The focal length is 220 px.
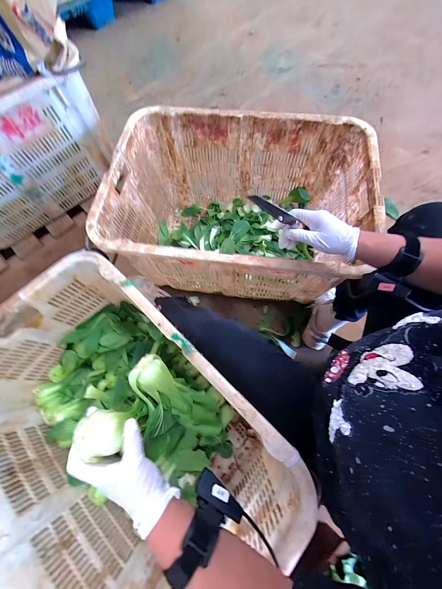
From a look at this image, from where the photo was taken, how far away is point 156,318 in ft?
1.47

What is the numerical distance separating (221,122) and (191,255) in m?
0.44

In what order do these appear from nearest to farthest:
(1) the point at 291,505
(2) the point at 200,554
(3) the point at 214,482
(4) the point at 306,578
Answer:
(4) the point at 306,578, (2) the point at 200,554, (3) the point at 214,482, (1) the point at 291,505

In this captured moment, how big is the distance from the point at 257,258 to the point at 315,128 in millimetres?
462

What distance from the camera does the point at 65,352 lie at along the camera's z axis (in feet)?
2.10

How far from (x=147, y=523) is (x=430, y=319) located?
1.318 ft

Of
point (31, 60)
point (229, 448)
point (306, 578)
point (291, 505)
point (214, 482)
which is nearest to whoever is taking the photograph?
point (306, 578)

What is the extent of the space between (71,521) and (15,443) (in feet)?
0.72

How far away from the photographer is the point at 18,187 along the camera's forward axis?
649 mm

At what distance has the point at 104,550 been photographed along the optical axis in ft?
1.63

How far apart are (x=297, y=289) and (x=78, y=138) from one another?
2.595ft

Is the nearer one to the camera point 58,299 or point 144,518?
point 144,518

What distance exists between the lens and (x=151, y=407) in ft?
1.15

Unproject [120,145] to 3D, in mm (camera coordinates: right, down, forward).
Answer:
(-272, -404, 606)

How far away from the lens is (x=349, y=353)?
290 millimetres

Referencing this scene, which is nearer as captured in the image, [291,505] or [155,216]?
[291,505]

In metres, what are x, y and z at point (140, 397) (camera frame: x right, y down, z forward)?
(-0.124, 0.159, 0.344)

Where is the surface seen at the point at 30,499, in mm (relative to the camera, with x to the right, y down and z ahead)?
(-402, 432, 471)

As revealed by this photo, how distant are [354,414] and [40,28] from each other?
775mm

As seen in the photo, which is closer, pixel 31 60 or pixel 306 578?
pixel 306 578

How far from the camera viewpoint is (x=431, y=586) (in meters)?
0.12

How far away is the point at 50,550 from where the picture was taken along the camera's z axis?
1.409 feet

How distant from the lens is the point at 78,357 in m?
0.66
